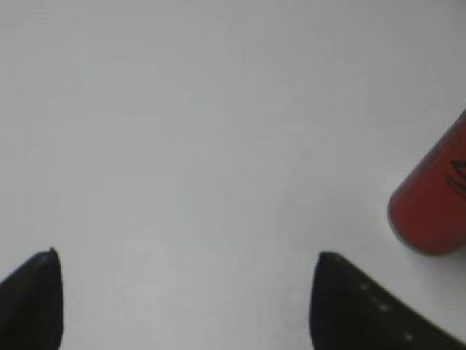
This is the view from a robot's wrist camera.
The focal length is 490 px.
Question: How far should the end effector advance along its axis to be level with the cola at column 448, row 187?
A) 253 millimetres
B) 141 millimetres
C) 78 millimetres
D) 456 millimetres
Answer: B) 141 millimetres

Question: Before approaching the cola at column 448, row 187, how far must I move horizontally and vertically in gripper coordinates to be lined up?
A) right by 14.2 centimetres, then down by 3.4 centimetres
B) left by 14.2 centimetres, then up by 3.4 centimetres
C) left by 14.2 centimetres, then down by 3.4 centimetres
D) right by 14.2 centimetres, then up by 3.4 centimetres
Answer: A) right by 14.2 centimetres, then down by 3.4 centimetres

